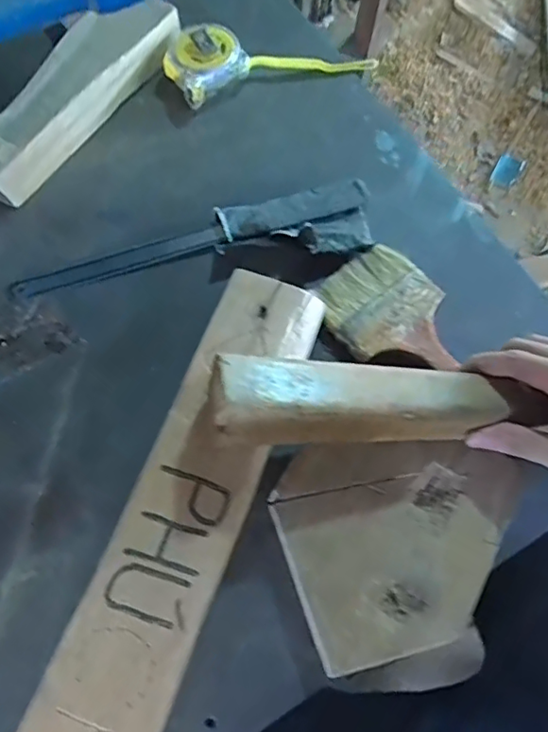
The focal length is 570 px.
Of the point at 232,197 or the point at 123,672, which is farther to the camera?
the point at 232,197

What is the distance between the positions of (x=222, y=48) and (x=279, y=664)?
1.693 feet

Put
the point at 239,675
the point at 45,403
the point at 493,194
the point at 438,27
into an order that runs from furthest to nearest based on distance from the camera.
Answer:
the point at 438,27 > the point at 493,194 > the point at 45,403 > the point at 239,675

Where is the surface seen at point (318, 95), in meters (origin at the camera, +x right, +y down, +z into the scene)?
(0.043, -0.258, 0.539)

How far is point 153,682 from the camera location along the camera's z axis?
1.063 ft

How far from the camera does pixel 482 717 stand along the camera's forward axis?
394 millimetres

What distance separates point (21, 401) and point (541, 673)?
42.1 centimetres

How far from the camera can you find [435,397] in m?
0.36

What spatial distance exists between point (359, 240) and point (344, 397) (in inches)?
6.85

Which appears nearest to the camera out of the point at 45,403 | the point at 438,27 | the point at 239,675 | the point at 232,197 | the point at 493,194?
the point at 239,675

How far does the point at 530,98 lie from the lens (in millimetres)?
1611

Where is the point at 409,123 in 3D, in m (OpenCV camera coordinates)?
(0.386, -0.690, 1.610)

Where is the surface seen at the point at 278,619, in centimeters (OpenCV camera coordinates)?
(0.3, 16.6, 37.0)

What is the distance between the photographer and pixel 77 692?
32.1 centimetres

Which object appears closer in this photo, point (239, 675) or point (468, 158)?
point (239, 675)

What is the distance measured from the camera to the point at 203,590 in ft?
1.12

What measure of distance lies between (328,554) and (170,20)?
484 mm

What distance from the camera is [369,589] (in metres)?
0.35

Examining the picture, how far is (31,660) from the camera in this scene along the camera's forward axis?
362 mm

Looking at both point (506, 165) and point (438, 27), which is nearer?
point (506, 165)

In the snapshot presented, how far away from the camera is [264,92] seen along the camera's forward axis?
536mm

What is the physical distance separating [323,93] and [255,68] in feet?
0.23

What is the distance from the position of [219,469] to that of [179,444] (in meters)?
0.03
